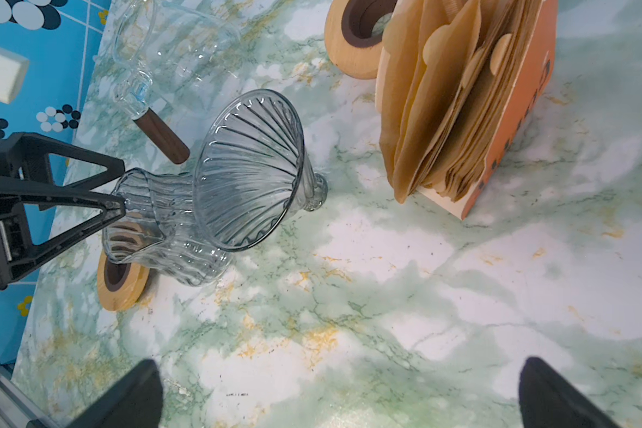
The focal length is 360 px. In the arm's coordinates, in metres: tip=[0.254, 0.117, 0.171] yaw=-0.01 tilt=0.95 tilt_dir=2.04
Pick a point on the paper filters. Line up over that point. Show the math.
Paper filters: pixel (438, 107)
Spot straight below the gripper: (479, 336)
Gap right in the image: about 0.010 m, ignoring height (the point only appears left of the landing spot because of the viewpoint)
Gap up in the image: about 0.108 m
Image right, in the arm's axes = (cos(yaw), sin(yaw)) = (cos(-0.01), sin(-0.01)) = (1.000, -0.010)
Image up, in the arm's axes = (-sin(yaw), cos(yaw)) = (0.010, 1.000)
Move = gap right * image right + gap up * image up = 0.010 * (1.000, -0.010) + 0.108 * (0.010, 1.000) = (0.011, 0.108) m
New position = tip + move = (0.254, 0.117) + (0.011, 0.108) = (0.265, 0.225) m
Length of the move = sqrt(0.011^2 + 0.108^2) = 0.109 m
Already lined up (within 0.02 m)? 0.109 >= 0.02, so no
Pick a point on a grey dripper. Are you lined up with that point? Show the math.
Grey dripper: pixel (250, 168)
Spot straight below the gripper: (479, 336)
Gap right in the image: about -0.158 m
Gap up in the image: about 0.118 m
Image right, in the arm's axes = (cos(yaw), sin(yaw)) = (cos(-0.01), sin(-0.01)) = (1.000, -0.010)
Image up, in the arm's axes = (-sin(yaw), cos(yaw)) = (0.010, 1.000)
Move = gap right * image right + gap up * image up = -0.158 * (1.000, -0.010) + 0.118 * (0.010, 1.000) = (-0.157, 0.120) m
New position = tip + move = (0.254, 0.117) + (-0.157, 0.120) = (0.097, 0.237) m
Length of the move = sqrt((-0.157)^2 + 0.120^2) = 0.198 m
Lined up (within 0.02 m)? 0.198 >= 0.02, so no
